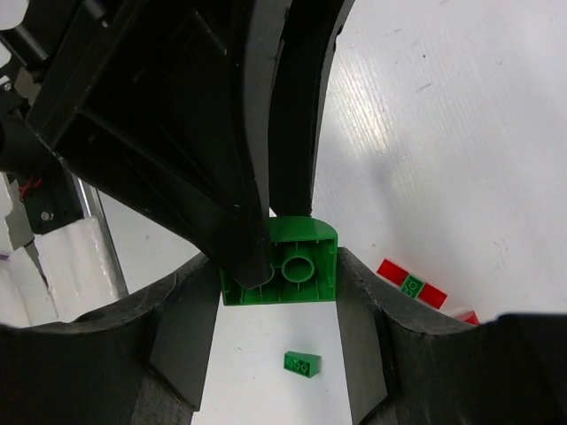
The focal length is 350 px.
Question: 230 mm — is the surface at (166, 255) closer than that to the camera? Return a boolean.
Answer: false

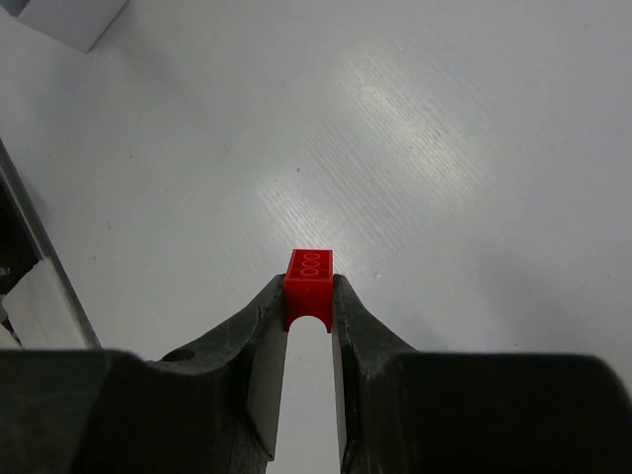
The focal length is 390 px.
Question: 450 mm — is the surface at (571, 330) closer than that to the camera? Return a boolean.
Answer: true

